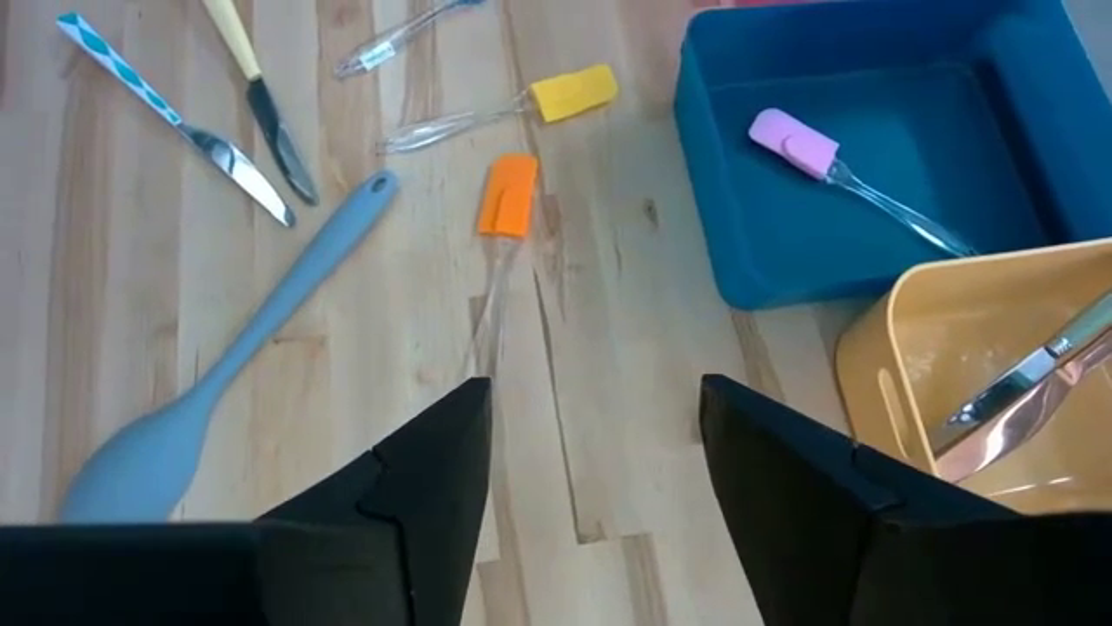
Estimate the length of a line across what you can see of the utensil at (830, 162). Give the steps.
Physical span ≈ 16.1 cm
Endpoints: (757, 120), (962, 238)
Span in pixels = √((962 − 757)² + (238 − 120)²) = 237 px
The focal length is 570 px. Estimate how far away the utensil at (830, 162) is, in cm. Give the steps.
Distance from the camera = focal length × physical span ÷ span in pixels = 570 × 16.1 ÷ 237 = 38.7 cm
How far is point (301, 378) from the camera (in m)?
0.337
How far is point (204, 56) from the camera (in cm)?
39.8
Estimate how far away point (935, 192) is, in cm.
39.2
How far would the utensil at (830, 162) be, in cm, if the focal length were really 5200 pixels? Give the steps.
Distance from the camera = focal length × physical span ÷ span in pixels = 5200 × 16.1 ÷ 237 = 353.2 cm
